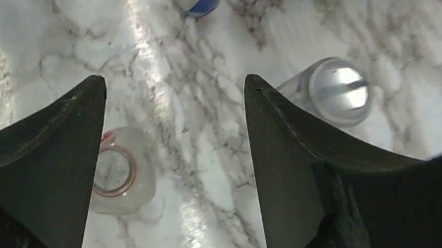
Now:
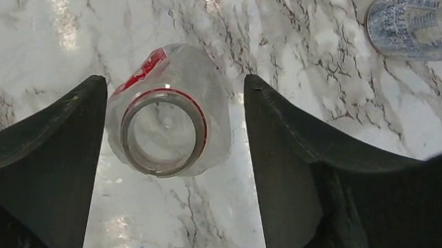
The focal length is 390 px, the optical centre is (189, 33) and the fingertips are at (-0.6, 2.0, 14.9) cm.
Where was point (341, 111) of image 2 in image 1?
[243, 180]
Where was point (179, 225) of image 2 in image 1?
out of view
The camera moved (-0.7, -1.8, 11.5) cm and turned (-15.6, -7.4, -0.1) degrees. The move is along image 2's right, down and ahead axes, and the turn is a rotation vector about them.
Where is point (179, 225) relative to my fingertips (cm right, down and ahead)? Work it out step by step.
Match in image 1: out of view, so can't triangulate
Depth by eye ≈ 27.2 cm
Right of the camera = (x - centre x) * depth / focal length = (179 - 189) * 27.2 / 390 = -0.7 cm
Down from the camera = (y - centre y) * depth / focal length = (225 - 33) * 27.2 / 390 = 13.4 cm
From the fingertips = (right, down, depth) - fingertips = (-0.7, 13.4, 27.2) - (-0.6, 2.0, 14.9) = (-0.1, 11.4, 12.3) cm
Would closing now pinch that exact spot? no
